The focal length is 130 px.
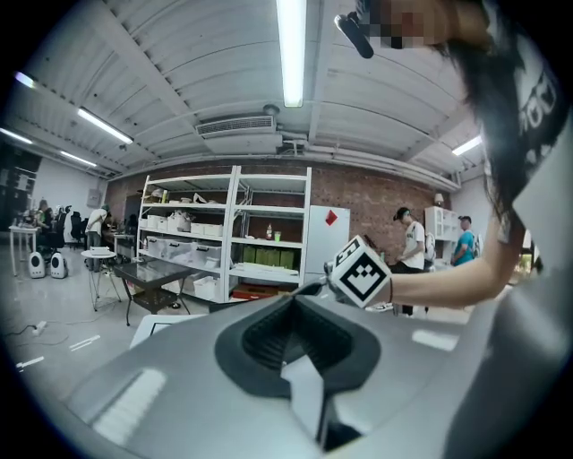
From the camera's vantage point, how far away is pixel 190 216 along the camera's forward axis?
1.973m

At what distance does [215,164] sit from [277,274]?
2.537m

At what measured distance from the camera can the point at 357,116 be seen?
5.120ft

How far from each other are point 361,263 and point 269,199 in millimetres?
2300

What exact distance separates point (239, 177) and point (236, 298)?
5.460 ft

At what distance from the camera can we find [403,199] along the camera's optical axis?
2.283 meters

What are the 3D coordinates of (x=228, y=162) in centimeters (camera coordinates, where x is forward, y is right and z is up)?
(247.3, -123.0, 135.7)

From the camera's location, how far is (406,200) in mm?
2280

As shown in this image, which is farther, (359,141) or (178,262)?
(359,141)

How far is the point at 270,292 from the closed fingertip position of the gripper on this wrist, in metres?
1.906

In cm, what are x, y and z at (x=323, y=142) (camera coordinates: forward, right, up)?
(228.2, 66.2, 166.0)

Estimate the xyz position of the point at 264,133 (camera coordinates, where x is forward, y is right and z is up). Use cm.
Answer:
(183.7, -38.0, 149.7)

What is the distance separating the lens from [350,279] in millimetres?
170

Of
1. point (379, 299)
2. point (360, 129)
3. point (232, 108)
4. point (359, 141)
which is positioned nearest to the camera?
point (379, 299)

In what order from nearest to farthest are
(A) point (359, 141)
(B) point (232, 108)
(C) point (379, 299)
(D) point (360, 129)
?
(C) point (379, 299) < (B) point (232, 108) < (D) point (360, 129) < (A) point (359, 141)

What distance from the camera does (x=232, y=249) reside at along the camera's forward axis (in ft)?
6.657

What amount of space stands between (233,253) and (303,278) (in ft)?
3.865

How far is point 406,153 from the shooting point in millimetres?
2009

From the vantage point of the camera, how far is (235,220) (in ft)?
7.529

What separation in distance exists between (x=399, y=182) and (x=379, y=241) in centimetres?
139.7

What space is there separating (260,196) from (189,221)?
4.257 feet

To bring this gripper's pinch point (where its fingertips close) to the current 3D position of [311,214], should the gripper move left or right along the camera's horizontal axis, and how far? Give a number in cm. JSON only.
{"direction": "right", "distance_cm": 27.3}

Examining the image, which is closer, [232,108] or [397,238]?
[232,108]

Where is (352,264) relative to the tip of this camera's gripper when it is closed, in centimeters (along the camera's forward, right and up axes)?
(6.1, 7.8, 0.4)

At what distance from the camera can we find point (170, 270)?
3.731 ft

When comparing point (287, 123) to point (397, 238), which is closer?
point (287, 123)

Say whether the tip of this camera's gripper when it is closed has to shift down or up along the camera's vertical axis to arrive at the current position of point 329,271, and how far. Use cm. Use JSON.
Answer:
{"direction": "down", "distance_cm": 2.8}
